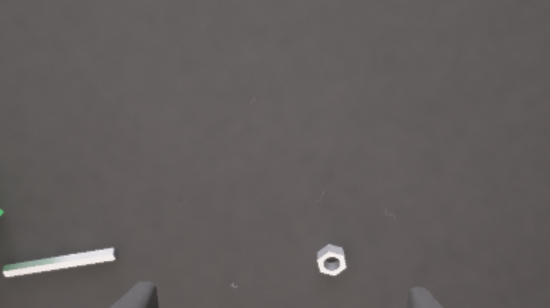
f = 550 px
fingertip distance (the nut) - 13.3 centimeters
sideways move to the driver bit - Left by 11.6 centimeters
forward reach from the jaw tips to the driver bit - 11.1 centimeters
